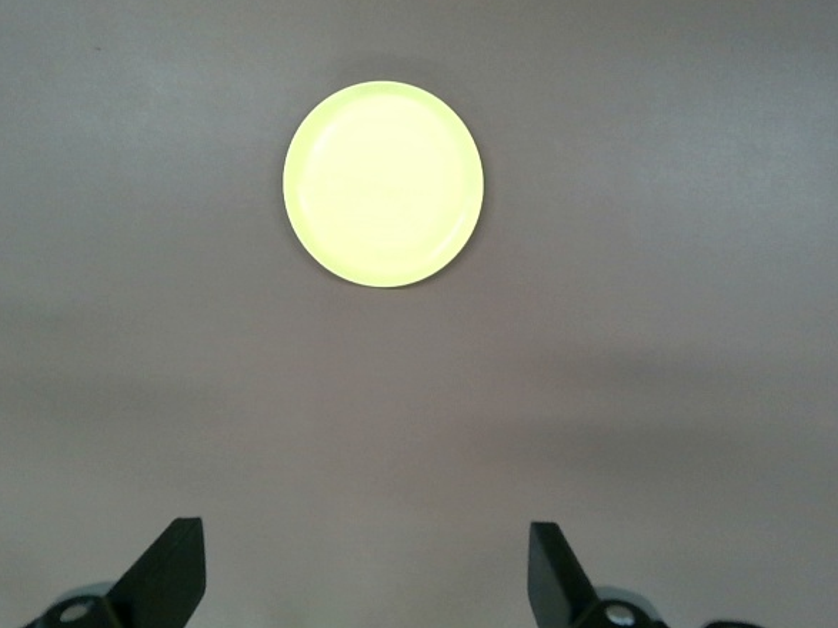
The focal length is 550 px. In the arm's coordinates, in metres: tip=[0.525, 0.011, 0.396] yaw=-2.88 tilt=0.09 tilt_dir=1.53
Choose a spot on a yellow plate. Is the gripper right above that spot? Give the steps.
Yellow plate: at (384, 181)
Spot straight below the gripper: (404, 315)
Error right in the picture ≈ -0.016 m
Error up in the picture ≈ 0.130 m
Picture right, in the arm's axes = (cos(yaw), sin(yaw)) = (cos(-2.88), sin(-2.88)) = (-0.966, -0.259)
Picture up, in the arm's axes = (-sin(yaw), cos(yaw)) = (0.259, -0.966)
Move = error right * picture right + error up * picture up = -0.016 * (-0.966, -0.259) + 0.130 * (0.259, -0.966) = (0.049, -0.121) m
Goal = tip + move = (0.525, 0.011) + (0.049, -0.121) = (0.574, -0.110) m
Distance to move = sqrt(0.049^2 + (-0.121)^2) = 0.131 m
Lined up (within 0.02 m)? 0.131 >= 0.02, so no
